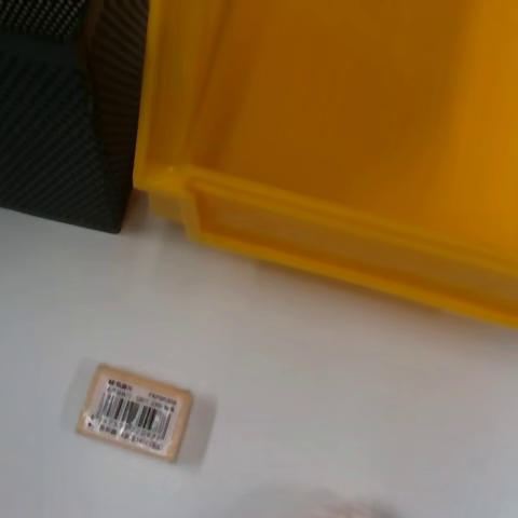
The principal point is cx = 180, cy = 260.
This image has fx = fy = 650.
**Question:** Using a camera-centered coordinate system with x right, y forward, z up, where is the eraser, in cm?
**Answer:** (-1.4, 20.3, -4.7)

